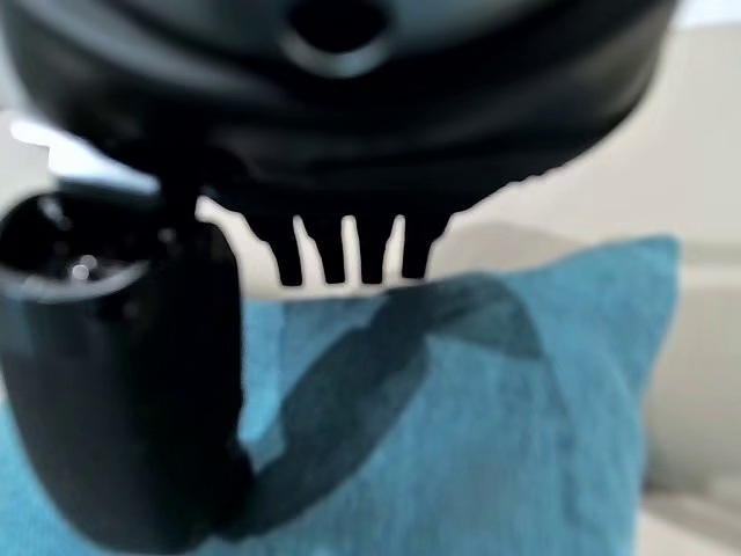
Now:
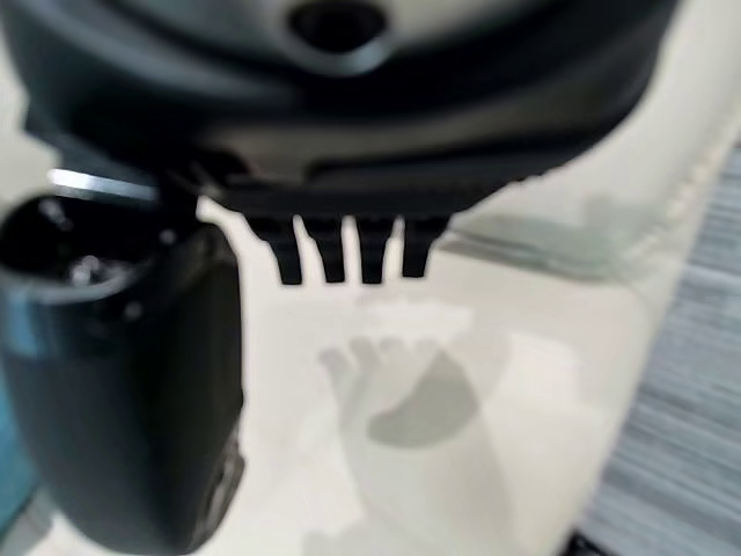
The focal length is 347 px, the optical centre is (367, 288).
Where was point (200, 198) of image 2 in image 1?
on the gripper
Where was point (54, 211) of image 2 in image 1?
on the gripper
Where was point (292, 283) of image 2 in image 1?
on the gripper
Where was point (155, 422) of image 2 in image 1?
on the gripper
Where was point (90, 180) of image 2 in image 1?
moved
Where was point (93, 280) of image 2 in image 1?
on the gripper
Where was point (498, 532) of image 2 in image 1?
out of view
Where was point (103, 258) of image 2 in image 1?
on the gripper
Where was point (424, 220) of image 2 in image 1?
on the gripper
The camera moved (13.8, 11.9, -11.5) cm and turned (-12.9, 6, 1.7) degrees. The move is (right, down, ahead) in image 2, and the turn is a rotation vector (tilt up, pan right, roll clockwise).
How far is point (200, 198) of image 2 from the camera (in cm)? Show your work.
In image 1: it moves with the camera, so can't triangulate
Depth by eye ≈ 6.8 cm
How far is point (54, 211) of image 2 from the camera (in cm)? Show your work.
In image 1: it moves with the camera, so can't triangulate
Depth by eye ≈ 6.0 cm
